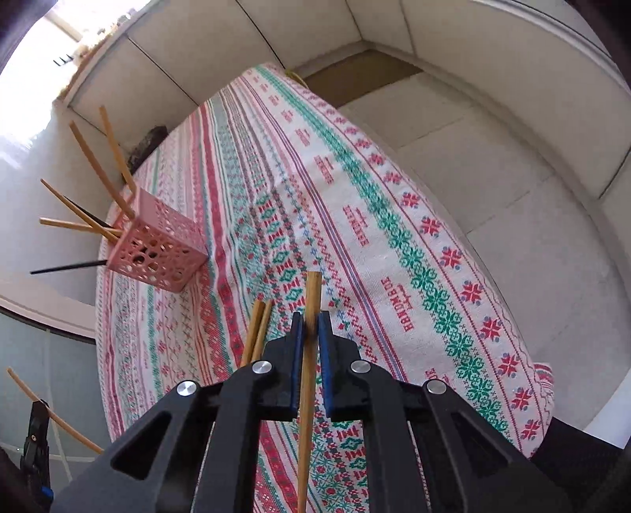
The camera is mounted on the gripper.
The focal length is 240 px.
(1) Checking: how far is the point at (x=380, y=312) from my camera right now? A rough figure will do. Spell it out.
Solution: Six inches
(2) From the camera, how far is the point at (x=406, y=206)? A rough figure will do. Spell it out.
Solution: Seven inches
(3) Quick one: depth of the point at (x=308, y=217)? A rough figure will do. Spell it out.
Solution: Eight inches
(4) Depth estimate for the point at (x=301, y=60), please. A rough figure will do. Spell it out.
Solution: Thirty-two inches
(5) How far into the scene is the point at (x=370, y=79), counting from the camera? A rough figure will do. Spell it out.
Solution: Twenty-eight inches
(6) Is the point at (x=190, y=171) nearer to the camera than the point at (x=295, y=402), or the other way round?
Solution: The point at (x=295, y=402)
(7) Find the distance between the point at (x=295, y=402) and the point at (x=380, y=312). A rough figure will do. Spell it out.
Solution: Four inches
